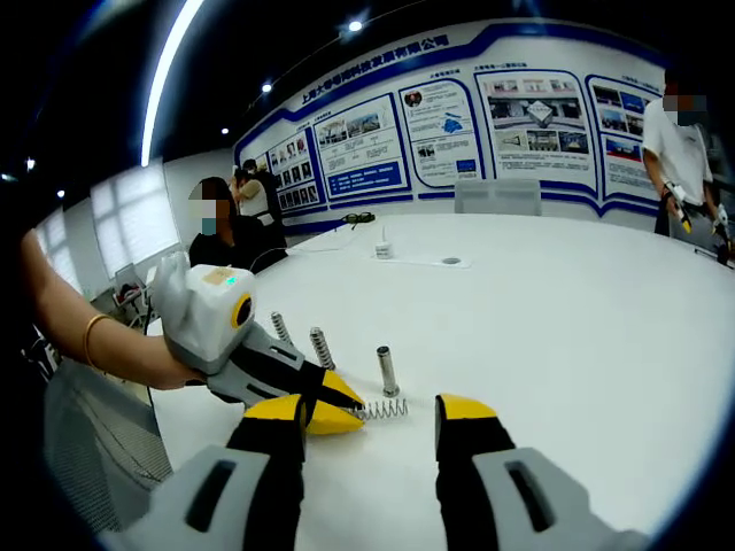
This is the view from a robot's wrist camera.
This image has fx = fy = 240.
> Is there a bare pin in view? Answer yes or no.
yes
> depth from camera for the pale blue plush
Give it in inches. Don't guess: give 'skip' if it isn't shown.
skip
